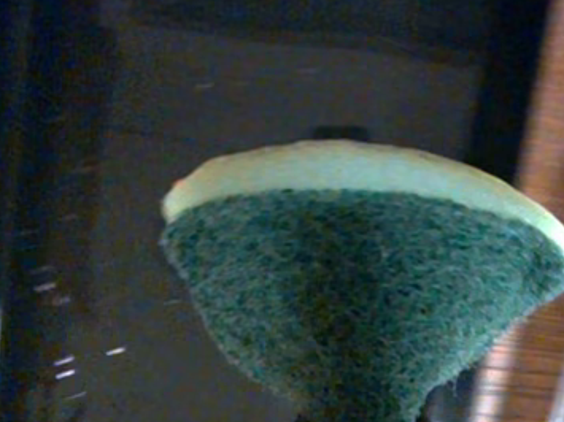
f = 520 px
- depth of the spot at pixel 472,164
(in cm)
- I'd estimate 19.1 centimetres.
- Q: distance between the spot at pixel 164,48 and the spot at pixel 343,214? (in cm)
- They're about 15.4 centimetres apart.
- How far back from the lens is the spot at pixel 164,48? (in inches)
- 7.9 inches.
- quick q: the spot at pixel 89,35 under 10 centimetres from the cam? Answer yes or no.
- No.
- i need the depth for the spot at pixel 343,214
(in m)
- 0.068 metres from the camera.
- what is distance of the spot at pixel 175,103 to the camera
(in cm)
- I'd say 20.2 centimetres.
